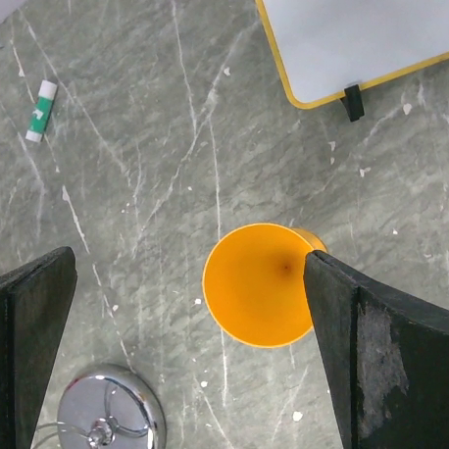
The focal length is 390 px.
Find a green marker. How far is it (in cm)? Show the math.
Location: (38, 121)
Edges: (33, 140), (50, 82)
Size in the image = sqrt((50 - 33)**2 + (140 - 82)**2) = 60 px
Real size ~ 8.1 cm
Depth = focal length * real size / size in the image = 390 * 8.1 / 60 = 52.6 cm
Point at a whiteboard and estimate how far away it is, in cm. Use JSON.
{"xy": [339, 32], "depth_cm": 34.4}
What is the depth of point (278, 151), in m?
0.419
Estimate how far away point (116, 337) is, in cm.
48.1
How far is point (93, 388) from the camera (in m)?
0.463
